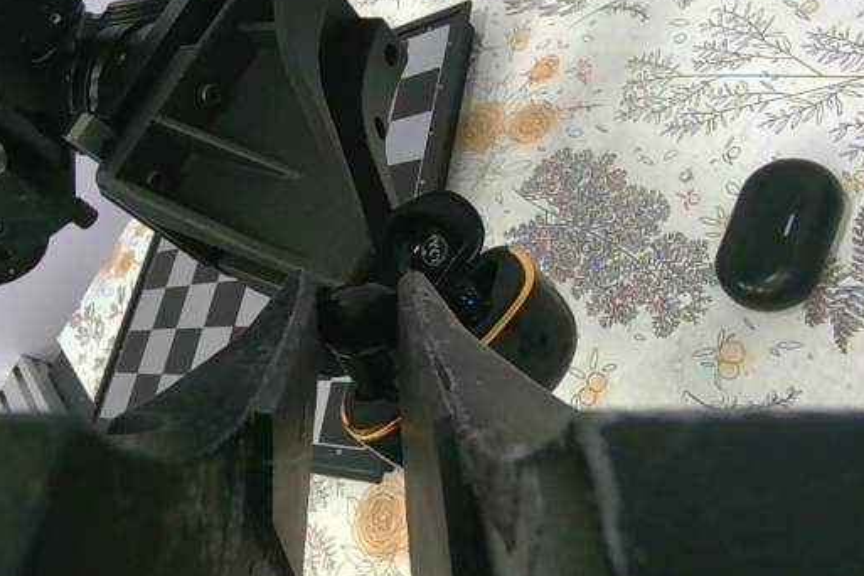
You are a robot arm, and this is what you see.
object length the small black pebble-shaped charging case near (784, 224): 65 millimeters
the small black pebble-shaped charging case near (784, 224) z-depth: 292 millimeters
